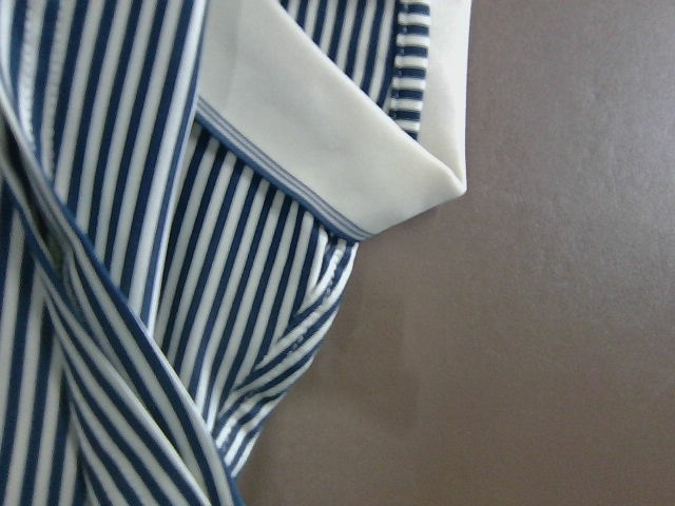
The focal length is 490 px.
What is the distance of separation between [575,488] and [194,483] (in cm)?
17.4

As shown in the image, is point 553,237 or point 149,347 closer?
point 149,347

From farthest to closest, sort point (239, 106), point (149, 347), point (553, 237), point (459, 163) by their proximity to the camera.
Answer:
1. point (553, 237)
2. point (459, 163)
3. point (239, 106)
4. point (149, 347)

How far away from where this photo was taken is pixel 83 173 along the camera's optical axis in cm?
12.6

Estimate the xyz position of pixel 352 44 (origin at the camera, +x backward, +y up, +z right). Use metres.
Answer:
(-0.158, 0.067, 0.005)

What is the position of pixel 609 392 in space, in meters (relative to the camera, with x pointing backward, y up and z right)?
(-0.217, -0.063, 0.121)

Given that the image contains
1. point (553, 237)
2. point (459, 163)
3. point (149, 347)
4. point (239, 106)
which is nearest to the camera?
point (149, 347)

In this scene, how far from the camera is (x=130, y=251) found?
0.128 metres

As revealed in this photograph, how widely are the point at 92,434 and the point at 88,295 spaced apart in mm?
36

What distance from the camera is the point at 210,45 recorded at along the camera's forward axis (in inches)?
5.57

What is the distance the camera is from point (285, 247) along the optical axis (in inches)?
5.99

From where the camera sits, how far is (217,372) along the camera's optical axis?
0.150m

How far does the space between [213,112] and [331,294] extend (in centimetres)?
6.6

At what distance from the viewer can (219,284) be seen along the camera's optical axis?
14.7 centimetres

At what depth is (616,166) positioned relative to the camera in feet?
0.680

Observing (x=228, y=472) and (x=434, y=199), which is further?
(x=434, y=199)

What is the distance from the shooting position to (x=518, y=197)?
0.191m

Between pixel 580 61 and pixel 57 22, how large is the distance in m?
0.185

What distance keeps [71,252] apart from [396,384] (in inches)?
4.53

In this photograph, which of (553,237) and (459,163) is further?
(553,237)

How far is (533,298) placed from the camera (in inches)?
7.77

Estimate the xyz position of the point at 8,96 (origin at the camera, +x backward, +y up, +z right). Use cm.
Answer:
(-11.9, 3.8, -8.1)

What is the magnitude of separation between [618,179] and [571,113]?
0.038 metres
